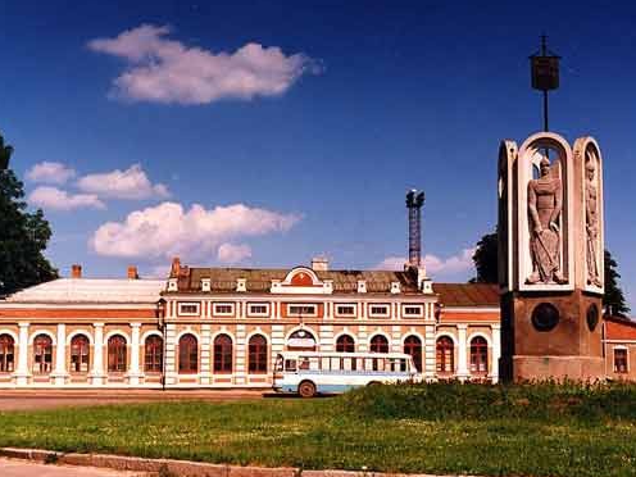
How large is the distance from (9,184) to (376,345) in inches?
915

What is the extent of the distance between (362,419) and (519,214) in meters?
8.19

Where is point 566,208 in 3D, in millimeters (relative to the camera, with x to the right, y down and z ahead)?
(6470, -786, 24509)

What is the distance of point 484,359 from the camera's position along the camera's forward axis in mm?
54837

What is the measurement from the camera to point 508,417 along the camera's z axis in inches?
747

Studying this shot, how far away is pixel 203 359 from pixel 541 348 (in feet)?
102

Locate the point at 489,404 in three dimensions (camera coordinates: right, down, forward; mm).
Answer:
(3637, 3529, 19989)

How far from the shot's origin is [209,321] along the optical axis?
172ft

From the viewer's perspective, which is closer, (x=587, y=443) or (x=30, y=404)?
(x=587, y=443)

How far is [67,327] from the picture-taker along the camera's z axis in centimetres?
5251

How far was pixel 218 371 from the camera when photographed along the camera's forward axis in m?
52.5

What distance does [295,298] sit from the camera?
5284cm

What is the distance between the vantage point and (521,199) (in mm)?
24893

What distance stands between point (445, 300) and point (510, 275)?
31.7 metres

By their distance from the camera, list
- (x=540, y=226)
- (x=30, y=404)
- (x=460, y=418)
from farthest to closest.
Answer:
(x=30, y=404) → (x=540, y=226) → (x=460, y=418)

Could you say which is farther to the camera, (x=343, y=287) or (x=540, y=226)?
(x=343, y=287)

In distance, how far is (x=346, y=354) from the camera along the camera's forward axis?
45302 mm

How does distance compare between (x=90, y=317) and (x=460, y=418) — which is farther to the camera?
(x=90, y=317)

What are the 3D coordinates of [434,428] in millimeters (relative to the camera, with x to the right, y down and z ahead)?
(2128, 3492, 17272)

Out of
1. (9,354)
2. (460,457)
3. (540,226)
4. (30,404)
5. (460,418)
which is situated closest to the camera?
(460,457)

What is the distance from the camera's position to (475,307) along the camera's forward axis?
2159 inches

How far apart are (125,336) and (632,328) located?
29.9 meters

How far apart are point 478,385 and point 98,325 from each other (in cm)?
3411
